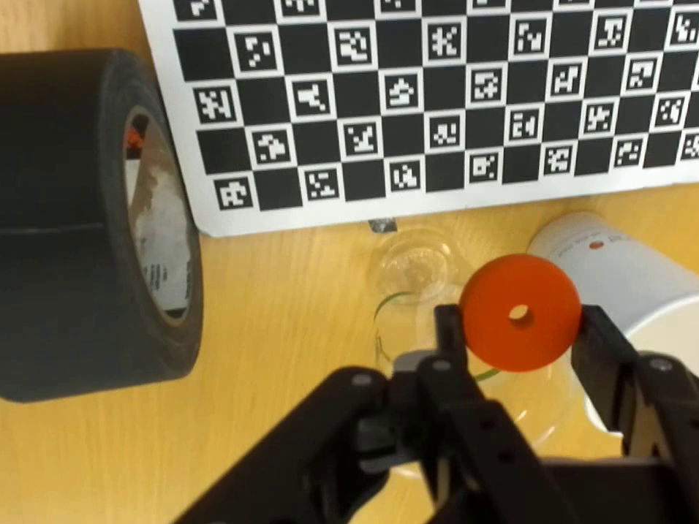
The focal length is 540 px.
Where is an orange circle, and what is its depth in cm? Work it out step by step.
Location: (516, 342)
Edge pixels: (512, 255), (531, 370)
Size in pixels = sqrt((531 - 512)^2 + (370 - 255)^2) = 117 px
Actual size: about 3.6 cm
Depth = focal length * actual size / size in pixels = 540 * 3.6 / 117 = 16.6 cm
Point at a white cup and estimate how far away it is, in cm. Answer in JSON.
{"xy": [694, 322], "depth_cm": 26.9}
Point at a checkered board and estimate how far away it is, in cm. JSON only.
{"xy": [363, 108], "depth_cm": 23.7}
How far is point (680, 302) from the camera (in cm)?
21.9
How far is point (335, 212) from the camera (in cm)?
25.7
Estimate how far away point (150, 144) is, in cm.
21.6
